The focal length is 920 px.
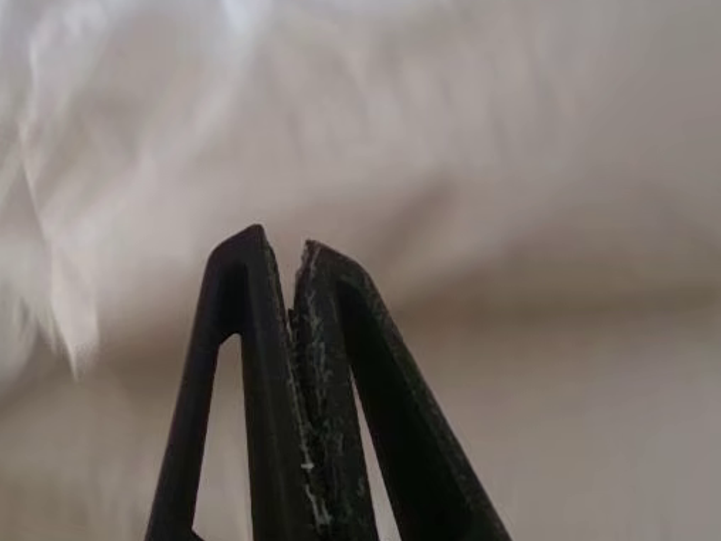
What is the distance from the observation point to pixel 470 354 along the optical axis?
1.547ft

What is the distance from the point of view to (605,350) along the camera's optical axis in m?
0.49

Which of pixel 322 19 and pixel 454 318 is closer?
pixel 322 19

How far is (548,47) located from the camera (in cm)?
39.2

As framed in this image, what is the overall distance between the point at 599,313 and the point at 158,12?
26.6 cm

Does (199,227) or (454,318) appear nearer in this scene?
(199,227)

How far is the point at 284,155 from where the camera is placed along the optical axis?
0.35 metres

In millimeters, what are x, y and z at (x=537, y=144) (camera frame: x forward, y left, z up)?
(376, -66, 48)

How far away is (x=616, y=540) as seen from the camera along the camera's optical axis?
0.44 m

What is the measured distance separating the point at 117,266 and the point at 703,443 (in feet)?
0.98

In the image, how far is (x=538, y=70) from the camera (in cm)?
38.7

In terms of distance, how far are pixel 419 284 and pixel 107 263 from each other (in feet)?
0.40

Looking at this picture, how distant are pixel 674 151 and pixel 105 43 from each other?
0.786 ft

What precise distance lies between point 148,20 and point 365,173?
131mm

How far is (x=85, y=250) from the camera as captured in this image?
1.145 ft

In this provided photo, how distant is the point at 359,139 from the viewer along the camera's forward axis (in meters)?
0.36

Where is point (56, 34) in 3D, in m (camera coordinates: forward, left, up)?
(0.389, 0.132, 0.101)

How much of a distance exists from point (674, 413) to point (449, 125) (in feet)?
0.67

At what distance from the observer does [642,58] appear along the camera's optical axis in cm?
40.7

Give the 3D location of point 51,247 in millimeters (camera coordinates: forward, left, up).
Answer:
(368, 127, 9)
